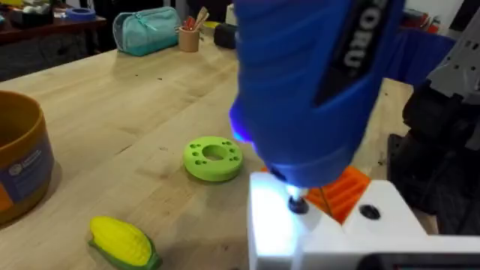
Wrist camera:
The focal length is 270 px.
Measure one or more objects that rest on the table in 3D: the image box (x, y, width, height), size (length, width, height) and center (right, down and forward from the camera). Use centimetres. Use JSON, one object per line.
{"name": "green round disc", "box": [184, 136, 59, 46], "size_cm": [8.4, 7.8, 2.1], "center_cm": [-4.0, 3.8, 40.3]}

